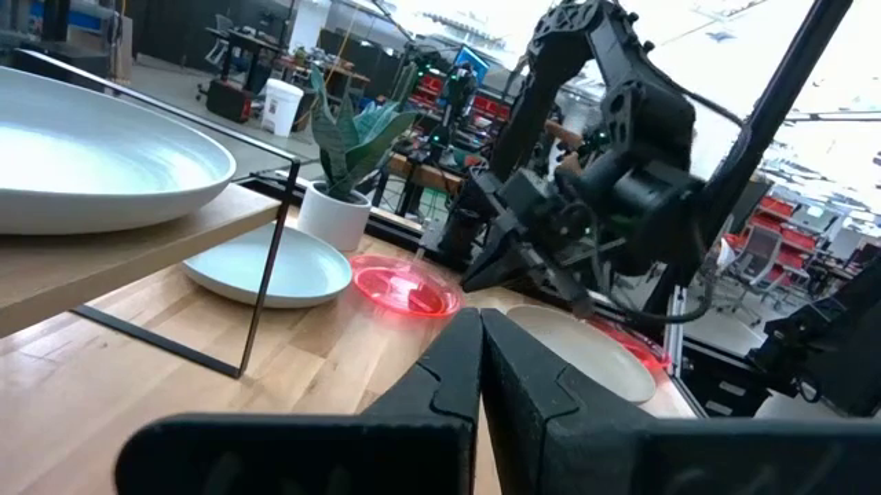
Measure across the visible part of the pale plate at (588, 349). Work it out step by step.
Real span ≈ 19.5 cm
Edge pixels: (522, 305), (653, 393)
Span in pixels = √((653 - 522)² + (393 - 305)²) = 158 px
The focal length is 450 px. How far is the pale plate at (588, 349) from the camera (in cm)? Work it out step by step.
Depth = focal length · real span / span in pixels = 450 · 19.5 / 158 = 55.5 cm
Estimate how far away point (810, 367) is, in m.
0.71
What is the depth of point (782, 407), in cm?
73.4
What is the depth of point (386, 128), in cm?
61.0
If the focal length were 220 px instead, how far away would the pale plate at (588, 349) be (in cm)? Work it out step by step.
Depth = focal length · real span / span in pixels = 220 · 19.5 / 158 = 27.2 cm
